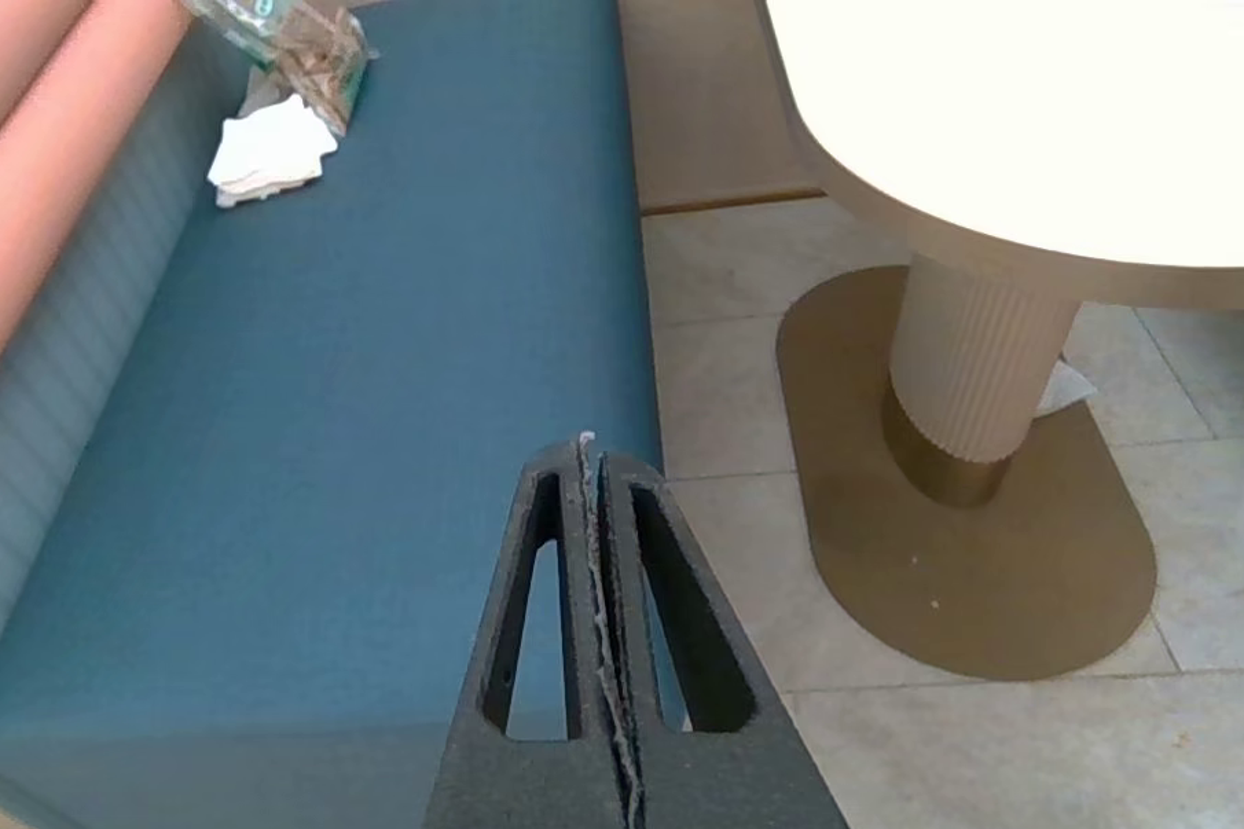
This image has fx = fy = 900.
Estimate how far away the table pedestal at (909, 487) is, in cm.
118.4
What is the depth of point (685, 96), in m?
1.466
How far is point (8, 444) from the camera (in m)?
0.788
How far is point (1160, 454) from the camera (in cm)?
112.7
